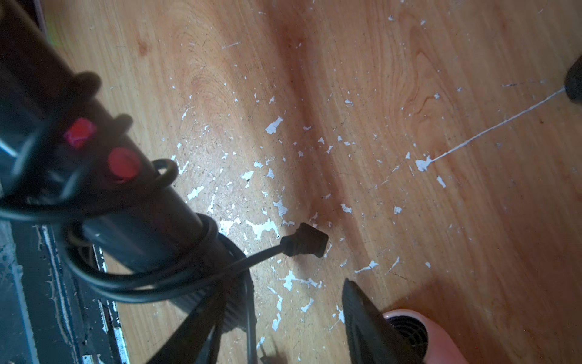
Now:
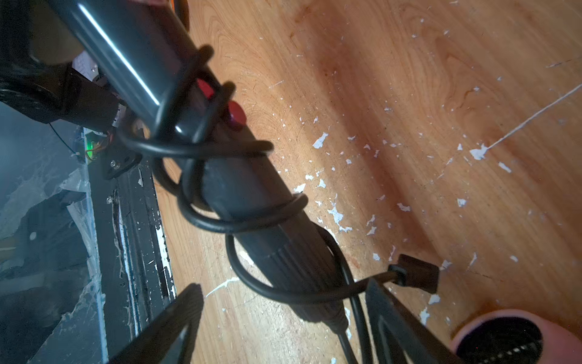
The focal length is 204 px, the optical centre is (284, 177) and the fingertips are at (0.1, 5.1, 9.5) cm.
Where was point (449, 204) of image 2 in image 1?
[387, 211]
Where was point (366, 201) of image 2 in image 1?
[312, 198]
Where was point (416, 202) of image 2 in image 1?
[357, 205]
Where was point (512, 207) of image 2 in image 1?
[438, 220]
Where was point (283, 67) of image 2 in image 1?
[241, 24]
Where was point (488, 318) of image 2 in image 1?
[395, 314]
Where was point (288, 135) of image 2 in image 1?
[239, 112]
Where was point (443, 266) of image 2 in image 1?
[370, 266]
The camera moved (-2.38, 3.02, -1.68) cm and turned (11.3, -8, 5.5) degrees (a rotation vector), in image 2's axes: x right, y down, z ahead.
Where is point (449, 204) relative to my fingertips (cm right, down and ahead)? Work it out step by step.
Match in image 1: (387, 211)
Lens distortion: small
Corrected for the turn = (387, 211) rotated by (-11.3, 8, -5.5) degrees = (438, 246)
Parallax in y = 246 - 204 = 42 px
Pixels from centre = 246 - 177 = 69 px
Depth = (focal length * move down - pixels from centre * move ahead) / parallax = (204 * 3.02 - 69 * (-1.68)) / 42 = (616.08 - (-115.92)) / 42 = 732 / 42 = 17.4 cm
Right of the camera = (x - centre x) * depth / focal length = (449 - 284) * 17.4 / 204 = 14.1 cm
Down from the camera = (y - centre y) * depth / focal length = (204 - 177) * 17.4 / 204 = 2.3 cm
From the fingertips = (right, down, depth) - fingertips = (14.1, 2.3, 17.4) - (0.1, 5.1, 9.5) = (14.0, -2.8, 7.9) cm
Would the fingertips close on that exact spot? no
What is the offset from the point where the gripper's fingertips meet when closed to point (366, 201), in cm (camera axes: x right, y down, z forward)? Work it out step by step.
Match in image 1: (312, 198)
Lens distortion: small
Corrected for the turn = (312, 198) rotated by (-11.3, 8, -5.5) degrees = (348, 237)
Parallax in y = 237 - 201 = 36 px
Pixels from centre = 237 - 177 = 60 px
Depth = (focal length * move down - pixels from centre * move ahead) / parallax = (204 * 3.02 - 60 * (-1.68)) / 36 = (616.08 - (-100.8)) / 36 = 716.88 / 36 = 19.9 cm
Right of the camera = (x - centre x) * depth / focal length = (366 - 284) * 19.9 / 204 = 8.0 cm
Down from the camera = (y - centre y) * depth / focal length = (201 - 177) * 19.9 / 204 = 2.3 cm
From the fingertips = (right, down, depth) - fingertips = (8.0, 2.3, 19.9) - (0.1, 5.1, 9.5) = (7.9, -2.8, 10.4) cm
Would the fingertips close on that exact spot? no
